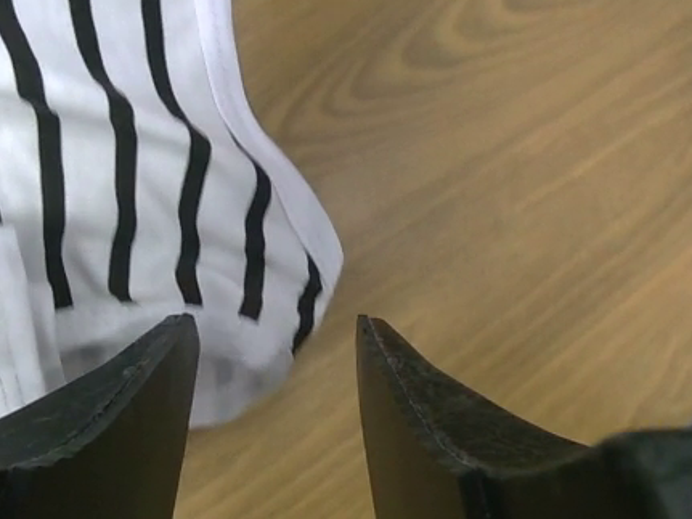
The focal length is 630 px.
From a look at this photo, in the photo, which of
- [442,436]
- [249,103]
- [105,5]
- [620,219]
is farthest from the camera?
[620,219]

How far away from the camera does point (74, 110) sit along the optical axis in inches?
6.11

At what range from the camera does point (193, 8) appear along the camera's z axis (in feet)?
0.542

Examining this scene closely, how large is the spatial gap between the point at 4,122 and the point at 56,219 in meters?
0.027

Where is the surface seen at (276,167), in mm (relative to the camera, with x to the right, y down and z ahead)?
(-20, -26, 178)

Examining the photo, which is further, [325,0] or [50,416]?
[325,0]

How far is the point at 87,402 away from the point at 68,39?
104 mm

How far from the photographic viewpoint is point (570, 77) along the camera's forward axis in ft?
0.731

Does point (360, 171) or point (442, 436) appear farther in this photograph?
point (360, 171)

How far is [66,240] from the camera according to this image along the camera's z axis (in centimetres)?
15.5

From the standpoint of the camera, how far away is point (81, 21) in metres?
0.153

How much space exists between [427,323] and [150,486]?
0.124 metres

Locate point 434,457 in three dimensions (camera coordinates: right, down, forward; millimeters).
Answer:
(10, 22, 70)

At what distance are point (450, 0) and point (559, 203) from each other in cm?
8.0

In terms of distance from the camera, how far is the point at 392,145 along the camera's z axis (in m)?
0.197

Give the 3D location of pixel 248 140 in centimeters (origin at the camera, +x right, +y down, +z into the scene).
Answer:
(-2.8, -3.3, 17.4)

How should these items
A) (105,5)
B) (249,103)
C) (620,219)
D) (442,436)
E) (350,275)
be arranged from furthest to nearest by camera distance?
1. (620,219)
2. (350,275)
3. (249,103)
4. (105,5)
5. (442,436)

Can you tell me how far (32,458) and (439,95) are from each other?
0.548ft

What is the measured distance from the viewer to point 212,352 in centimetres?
17.0

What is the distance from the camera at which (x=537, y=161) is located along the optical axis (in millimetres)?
221

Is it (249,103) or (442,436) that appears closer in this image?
(442,436)

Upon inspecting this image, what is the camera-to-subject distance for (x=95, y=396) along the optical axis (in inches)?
3.62
